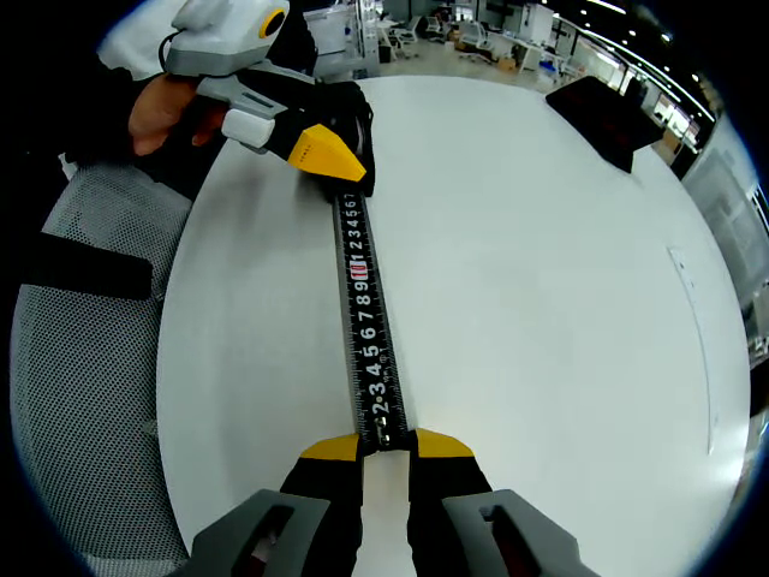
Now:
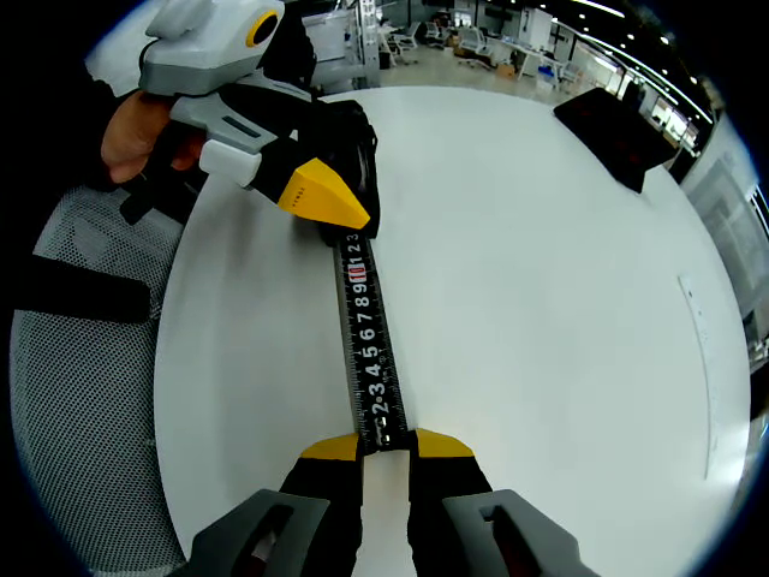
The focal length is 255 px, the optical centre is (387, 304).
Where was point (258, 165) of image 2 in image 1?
[272, 129]
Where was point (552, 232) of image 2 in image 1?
[539, 200]
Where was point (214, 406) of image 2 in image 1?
[216, 355]
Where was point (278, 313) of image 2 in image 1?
[283, 265]
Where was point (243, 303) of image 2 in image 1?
[251, 259]
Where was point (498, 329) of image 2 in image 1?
[488, 278]
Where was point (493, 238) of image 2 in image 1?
[483, 202]
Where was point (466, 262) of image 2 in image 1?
[458, 221]
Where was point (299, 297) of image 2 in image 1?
[304, 250]
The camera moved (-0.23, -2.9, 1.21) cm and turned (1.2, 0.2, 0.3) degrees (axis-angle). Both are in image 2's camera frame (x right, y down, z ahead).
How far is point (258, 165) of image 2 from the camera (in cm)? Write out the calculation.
Same point in image 1: (272, 129)
Lens distortion: too large to triangulate
Depth ≈ 11.0 cm
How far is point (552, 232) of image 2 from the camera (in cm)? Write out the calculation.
Same point in image 1: (539, 200)
Lens distortion: too large to triangulate
Depth ≈ 16.9 cm
